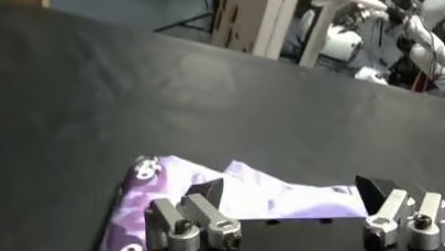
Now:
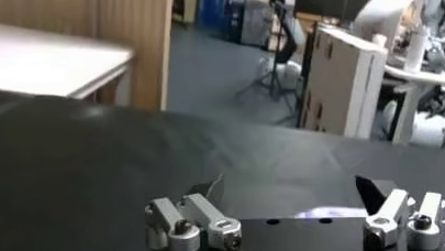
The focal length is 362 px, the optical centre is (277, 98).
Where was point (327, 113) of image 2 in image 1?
[242, 19]
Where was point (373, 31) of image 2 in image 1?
out of view
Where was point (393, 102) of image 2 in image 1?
[311, 12]
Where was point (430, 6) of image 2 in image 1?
out of view
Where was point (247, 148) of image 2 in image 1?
[135, 61]
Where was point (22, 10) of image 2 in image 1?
out of view
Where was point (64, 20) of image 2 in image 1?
out of view
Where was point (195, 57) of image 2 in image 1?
out of view
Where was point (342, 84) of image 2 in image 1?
out of view
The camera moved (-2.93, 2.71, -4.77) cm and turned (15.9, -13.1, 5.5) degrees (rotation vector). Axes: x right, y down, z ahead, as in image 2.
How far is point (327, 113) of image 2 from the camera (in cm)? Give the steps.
Match in image 1: (242, 19)
Lens distortion: small
With the camera's turn undone = (242, 19) rotated by (-15.9, 13.1, -5.5) degrees = (323, 121)
Shift in y = 121 - 113 = 8 px, too small to triangulate
Estimated depth ≈ 168.5 cm
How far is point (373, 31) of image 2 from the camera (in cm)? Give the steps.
Match in image 1: out of view, so can't triangulate
Estimated depth ≈ 269.6 cm
